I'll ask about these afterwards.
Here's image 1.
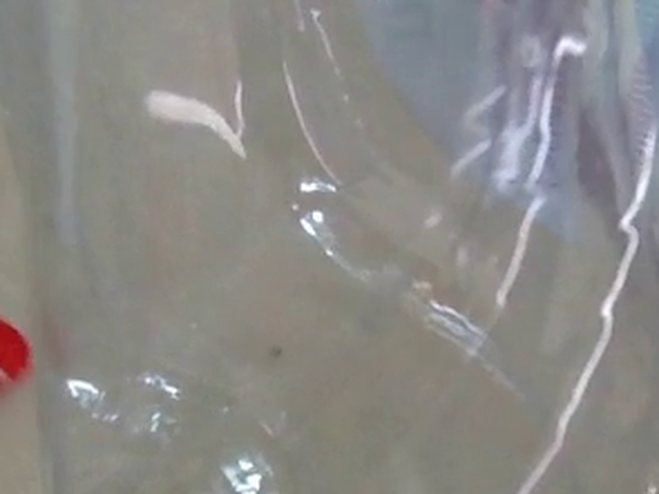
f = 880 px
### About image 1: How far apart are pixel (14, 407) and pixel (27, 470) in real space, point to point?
Approximately 2.9 cm.

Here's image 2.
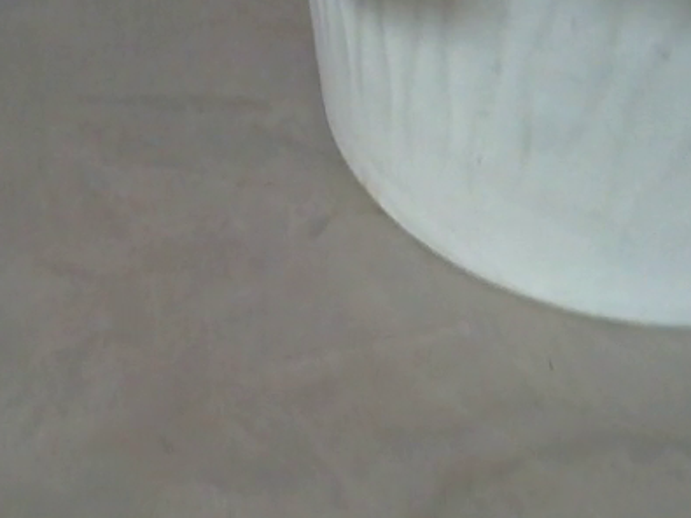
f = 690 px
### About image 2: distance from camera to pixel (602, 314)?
Around 20.8 cm.

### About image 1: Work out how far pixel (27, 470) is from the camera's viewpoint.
It's 38.9 cm away.

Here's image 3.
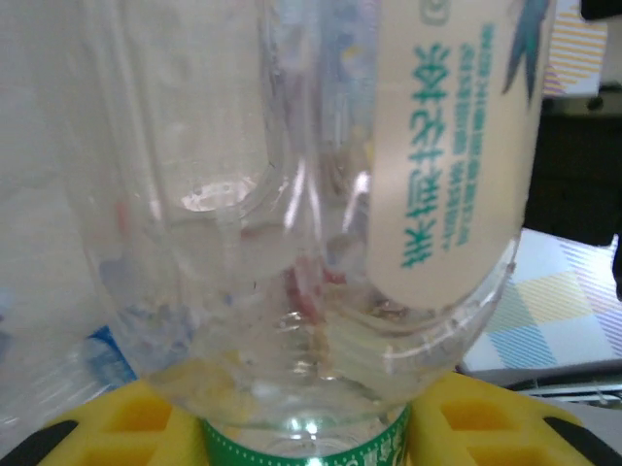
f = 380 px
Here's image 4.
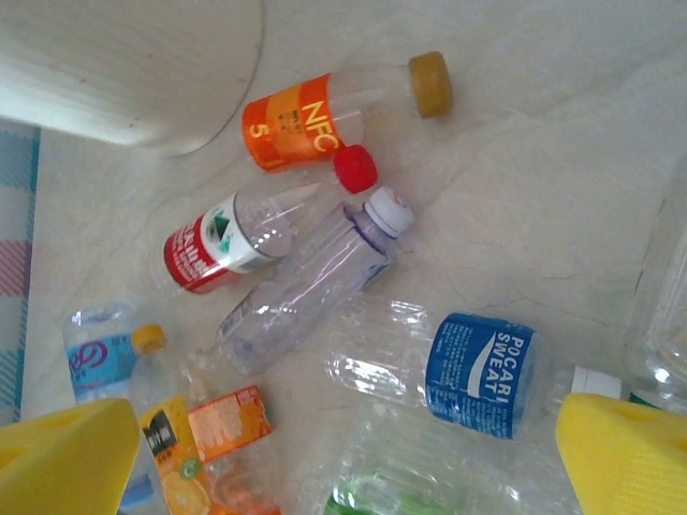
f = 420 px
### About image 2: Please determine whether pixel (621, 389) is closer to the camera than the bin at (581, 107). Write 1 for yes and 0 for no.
0

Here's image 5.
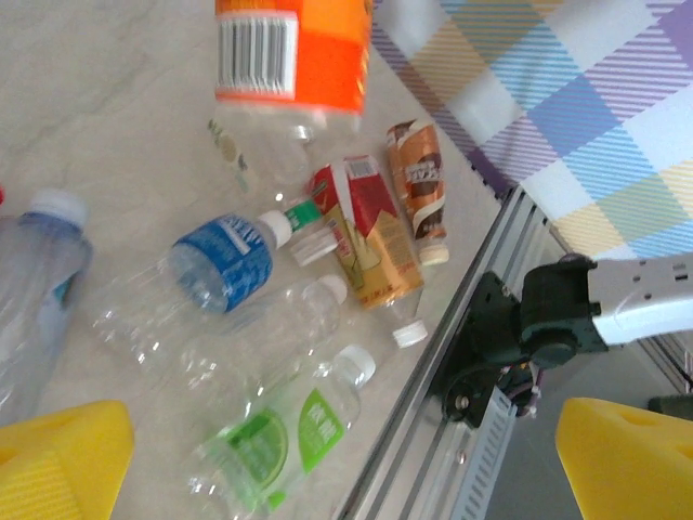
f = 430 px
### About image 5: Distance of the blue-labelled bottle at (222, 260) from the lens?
That's 28.8 cm.

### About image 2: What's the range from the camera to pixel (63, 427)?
The depth is 19.2 cm.

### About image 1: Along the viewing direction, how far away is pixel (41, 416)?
Roughly 40.5 cm from the viewpoint.

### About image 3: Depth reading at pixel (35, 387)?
Looks like 27.4 cm.

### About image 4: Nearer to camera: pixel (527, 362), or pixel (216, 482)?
Pixel (527, 362) is nearer.

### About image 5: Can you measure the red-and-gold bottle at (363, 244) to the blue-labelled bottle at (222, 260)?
They're about 13.9 cm apart.

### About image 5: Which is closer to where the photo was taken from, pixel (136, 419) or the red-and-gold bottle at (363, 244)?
The nearer one is pixel (136, 419).

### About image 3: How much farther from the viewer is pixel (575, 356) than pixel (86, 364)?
Around 36.3 cm deeper.

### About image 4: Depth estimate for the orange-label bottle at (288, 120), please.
It's 29.8 cm away.

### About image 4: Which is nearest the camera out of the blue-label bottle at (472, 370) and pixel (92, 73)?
The closer one is the blue-label bottle at (472, 370).

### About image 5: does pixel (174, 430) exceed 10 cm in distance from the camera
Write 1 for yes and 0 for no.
1

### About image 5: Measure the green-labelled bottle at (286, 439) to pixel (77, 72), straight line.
It comes to 33.3 cm.

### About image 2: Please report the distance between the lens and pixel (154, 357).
20.5 cm, roughly.

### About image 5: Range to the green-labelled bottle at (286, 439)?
Depth: 27.7 cm.

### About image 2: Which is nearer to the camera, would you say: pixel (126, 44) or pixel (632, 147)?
Looks like pixel (632, 147).

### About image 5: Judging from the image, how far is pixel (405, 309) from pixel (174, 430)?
Approximately 25.4 cm.

